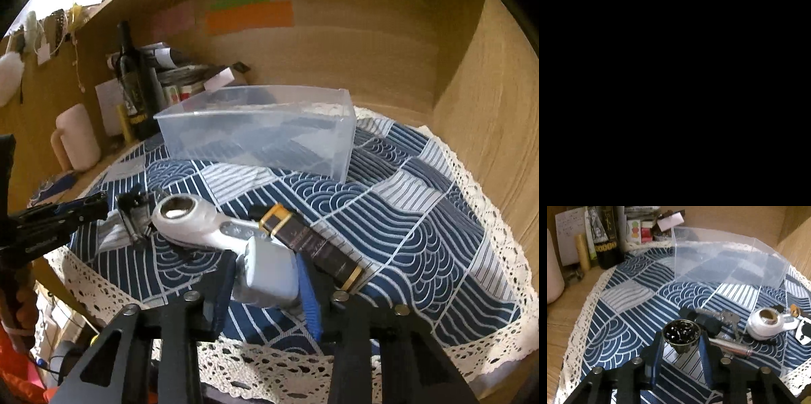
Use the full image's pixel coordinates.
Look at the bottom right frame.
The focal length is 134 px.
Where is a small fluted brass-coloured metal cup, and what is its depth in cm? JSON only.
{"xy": [682, 337], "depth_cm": 12.1}
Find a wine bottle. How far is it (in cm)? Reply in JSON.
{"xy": [604, 219], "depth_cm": 20.4}
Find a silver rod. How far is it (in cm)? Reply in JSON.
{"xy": [732, 348], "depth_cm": 13.5}
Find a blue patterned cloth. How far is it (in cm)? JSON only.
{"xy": [629, 326], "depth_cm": 15.4}
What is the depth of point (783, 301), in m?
0.228
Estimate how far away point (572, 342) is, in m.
0.128
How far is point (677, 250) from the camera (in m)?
0.194
